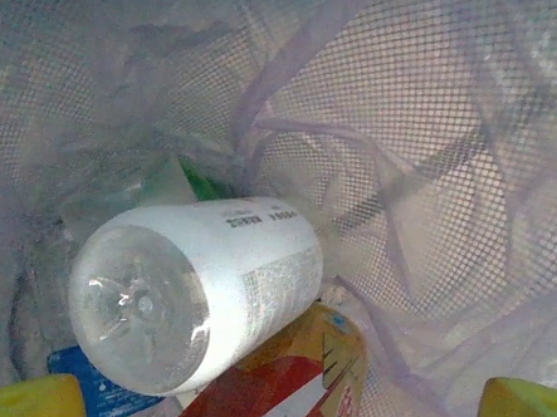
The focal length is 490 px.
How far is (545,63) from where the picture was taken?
163mm

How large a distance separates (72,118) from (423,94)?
0.527ft

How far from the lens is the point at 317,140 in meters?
0.265

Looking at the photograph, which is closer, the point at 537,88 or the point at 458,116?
the point at 537,88

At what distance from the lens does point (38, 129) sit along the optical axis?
0.220 meters

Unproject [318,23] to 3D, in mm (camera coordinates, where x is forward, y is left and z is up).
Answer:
(204, -17, 76)

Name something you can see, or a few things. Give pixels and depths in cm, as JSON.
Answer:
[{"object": "white-labelled bottle", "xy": [191, 294], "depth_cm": 15.1}]

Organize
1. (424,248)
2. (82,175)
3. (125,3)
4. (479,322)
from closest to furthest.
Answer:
1. (125,3)
2. (479,322)
3. (424,248)
4. (82,175)

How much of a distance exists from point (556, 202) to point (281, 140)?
0.490 ft

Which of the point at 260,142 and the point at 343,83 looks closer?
the point at 343,83

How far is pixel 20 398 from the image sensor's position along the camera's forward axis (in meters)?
0.077

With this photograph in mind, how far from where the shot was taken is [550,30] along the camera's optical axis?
6.20 inches

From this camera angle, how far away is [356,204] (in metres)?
0.278

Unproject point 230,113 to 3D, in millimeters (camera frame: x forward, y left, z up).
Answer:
(276, 27, 53)

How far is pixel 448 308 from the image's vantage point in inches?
9.23

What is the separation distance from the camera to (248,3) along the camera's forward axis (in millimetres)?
201

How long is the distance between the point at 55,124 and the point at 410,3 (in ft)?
0.536
